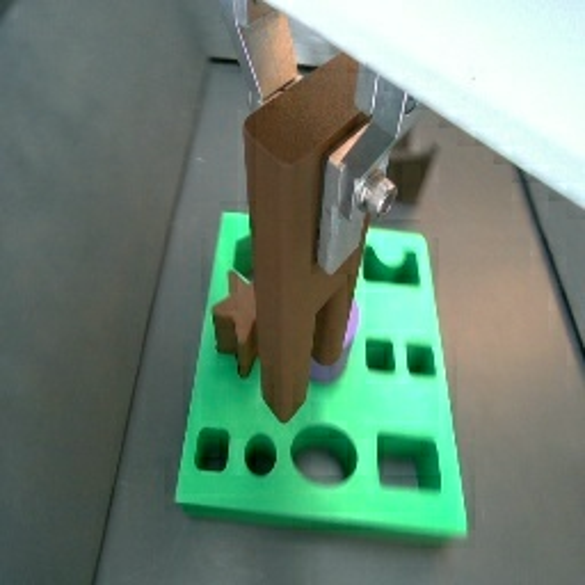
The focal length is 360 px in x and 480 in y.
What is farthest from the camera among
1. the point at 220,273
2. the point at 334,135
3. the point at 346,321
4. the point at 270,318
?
the point at 220,273

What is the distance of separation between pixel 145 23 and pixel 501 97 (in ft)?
1.80

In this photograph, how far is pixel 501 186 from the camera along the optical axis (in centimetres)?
52.1

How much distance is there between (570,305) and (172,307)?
0.47m

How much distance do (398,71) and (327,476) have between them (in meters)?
0.30

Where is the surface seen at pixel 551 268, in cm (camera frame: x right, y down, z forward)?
(34.5, -2.6, 46.0)

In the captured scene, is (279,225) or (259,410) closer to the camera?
(279,225)

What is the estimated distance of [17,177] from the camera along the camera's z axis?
1.027 ft

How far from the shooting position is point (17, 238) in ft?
0.99

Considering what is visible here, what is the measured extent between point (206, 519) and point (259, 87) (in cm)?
27.9

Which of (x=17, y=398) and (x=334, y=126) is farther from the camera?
(x=17, y=398)

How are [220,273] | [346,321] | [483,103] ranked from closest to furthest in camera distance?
[483,103], [346,321], [220,273]

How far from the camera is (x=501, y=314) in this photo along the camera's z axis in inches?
16.74

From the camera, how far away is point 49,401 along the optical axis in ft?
0.96

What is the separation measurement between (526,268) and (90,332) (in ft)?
1.68

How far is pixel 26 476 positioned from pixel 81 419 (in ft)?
0.16

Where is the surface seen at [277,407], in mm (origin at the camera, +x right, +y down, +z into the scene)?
(-5, 54, 230)

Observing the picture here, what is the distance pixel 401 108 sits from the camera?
103 millimetres

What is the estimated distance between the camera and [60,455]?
29.0cm

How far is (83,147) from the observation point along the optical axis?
0.37 metres

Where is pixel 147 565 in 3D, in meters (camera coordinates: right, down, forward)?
(-0.116, 0.170, 0.297)

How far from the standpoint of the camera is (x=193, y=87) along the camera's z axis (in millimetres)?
548

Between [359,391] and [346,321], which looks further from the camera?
[359,391]
